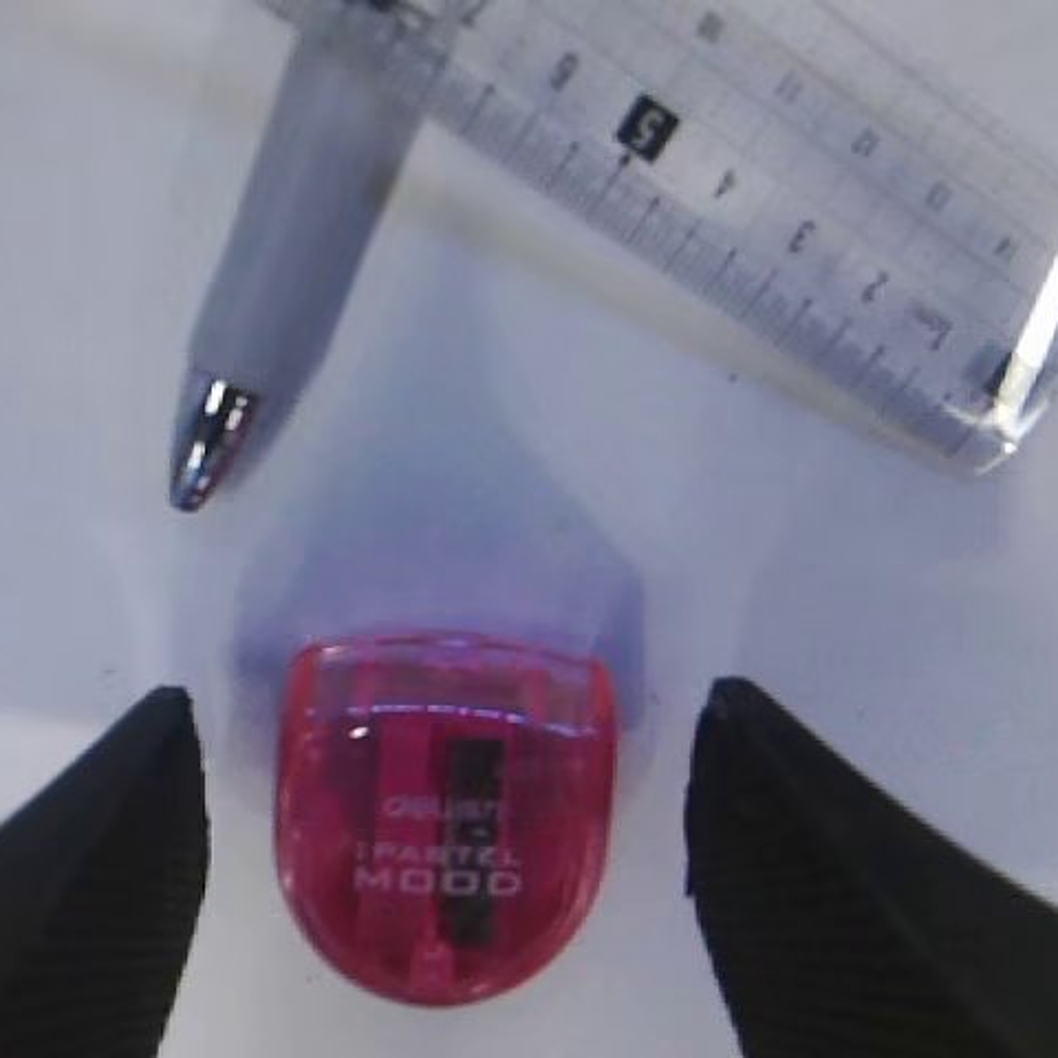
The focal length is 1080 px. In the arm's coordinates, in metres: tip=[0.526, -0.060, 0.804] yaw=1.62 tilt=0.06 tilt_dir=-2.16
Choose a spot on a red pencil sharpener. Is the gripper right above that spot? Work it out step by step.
Red pencil sharpener: at (446, 810)
Going straight down, the gripper lands at: (439, 713)
Offset right in the picture ≈ 0.002 m
Offset up in the picture ≈ -0.006 m
Picture right, in the arm's axes = (cos(yaw), sin(yaw)) = (cos(1.62), sin(1.62)) = (-0.049, 0.999)
Picture up, in the arm's axes = (-sin(yaw), cos(yaw)) = (-0.999, -0.049)
Move = offset right × picture right + offset up × picture up = 0.002 × (-0.049, 0.999) + (-0.006) × (-0.999, -0.049) = (0.006, 0.002) m
New position = tip + move = (0.526, -0.060) + (0.006, 0.002) = (0.532, -0.058) m
Length of the move = √(0.006² + 0.002²) = 0.006 m
Lined up (within 0.02 m)? 0.006 < 0.02, so yes
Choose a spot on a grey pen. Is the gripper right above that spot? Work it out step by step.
Grey pen: at (294, 243)
Going straight down, the gripper lands at: (439, 713)
Offset right in the picture ≈ -0.015 m
Offset up in the picture ≈ 0.051 m
Picture right, in the arm's axes = (cos(yaw), sin(yaw)) = (cos(1.62), sin(1.62)) = (-0.049, 0.999)
Picture up, in the arm's axes = (-sin(yaw), cos(yaw)) = (-0.999, -0.049)
Move = offset right × picture right + offset up × picture up = -0.015 × (-0.049, 0.999) + 0.051 × (-0.999, -0.049) = (-0.050, -0.017) m
New position = tip + move = (0.526, -0.060) + (-0.050, -0.017) = (0.476, -0.077) m
Length of the move = √((-0.050)² + (-0.017)²) = 0.053 m
Lined up (within 0.02 m)? 0.053 ≥ 0.02, so no
